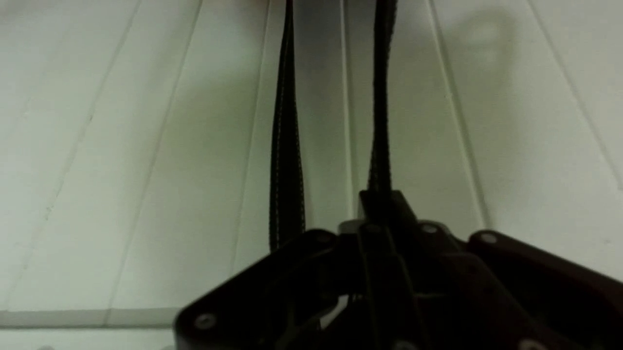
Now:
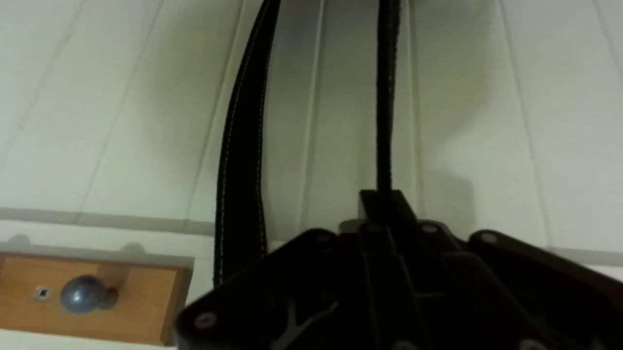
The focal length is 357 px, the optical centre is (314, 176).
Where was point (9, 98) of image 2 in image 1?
[34, 188]
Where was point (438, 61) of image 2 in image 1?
[487, 90]
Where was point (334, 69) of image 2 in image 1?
[371, 115]
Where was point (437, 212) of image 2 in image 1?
hidden
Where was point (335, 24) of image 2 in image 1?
[363, 67]
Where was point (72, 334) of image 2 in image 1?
out of view
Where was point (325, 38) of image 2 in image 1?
[355, 83]
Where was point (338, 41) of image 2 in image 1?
[369, 84]
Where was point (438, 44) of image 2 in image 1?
[482, 72]
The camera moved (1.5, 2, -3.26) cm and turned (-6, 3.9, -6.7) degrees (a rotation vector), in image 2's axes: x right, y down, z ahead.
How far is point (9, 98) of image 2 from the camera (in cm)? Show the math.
Match in image 1: (34, 188)
Lens distortion: small
Corrected for the turn = (34, 188) rotated by (6, -3.9, 6.7) degrees = (-7, 114)
Shift in x = -7 − 9 = -16 px
Pixels from centre = -7 − 314 = -321 px
Depth = (focal length × move right − pixels from centre × move ahead) / shift = (357 × 1.5 − (-321) × (-3.26)) / (-16) = (535.5 − 1046.46) / (-16) = -510.96 / (-16) = 31.9 cm
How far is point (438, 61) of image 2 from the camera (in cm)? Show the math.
Match in image 1: (487, 90)
Lens distortion: small
Corrected for the turn = (487, 90) rotated by (6, -3.9, 6.7) degrees = (473, 72)
Shift in x = 473 − 438 = 35 px
Pixels from centre = 473 − 314 = 159 px
Depth = (focal length × move right − pixels from centre × move ahead) / shift = (357 × 1.5 − 159 × (-3.26)) / 35 = (535.5 − (-518.34)) / 35 = 1053.84 / 35 = 30.1 cm
